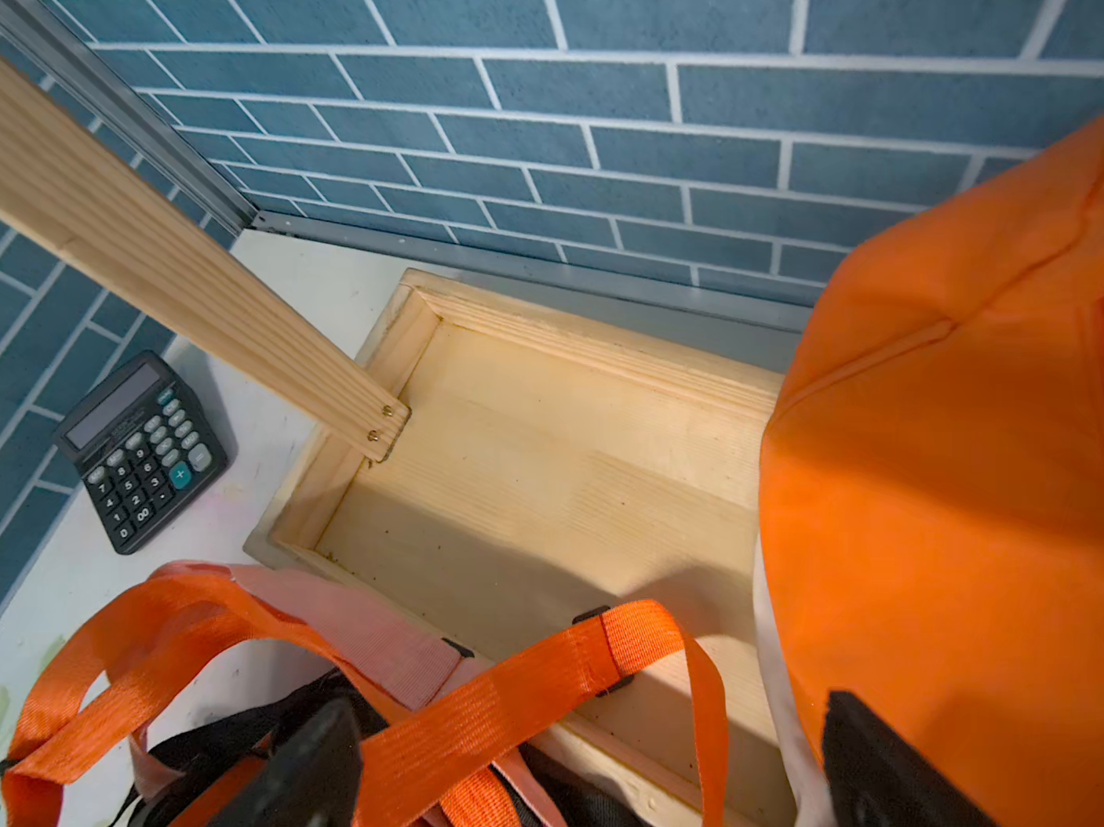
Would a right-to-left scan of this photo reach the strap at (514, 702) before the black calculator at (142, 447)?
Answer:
yes
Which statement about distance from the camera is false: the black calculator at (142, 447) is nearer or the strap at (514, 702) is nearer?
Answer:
the black calculator is nearer
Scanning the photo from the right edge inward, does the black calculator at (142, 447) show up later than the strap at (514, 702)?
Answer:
yes
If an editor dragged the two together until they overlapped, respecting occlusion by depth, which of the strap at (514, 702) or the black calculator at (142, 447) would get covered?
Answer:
the black calculator
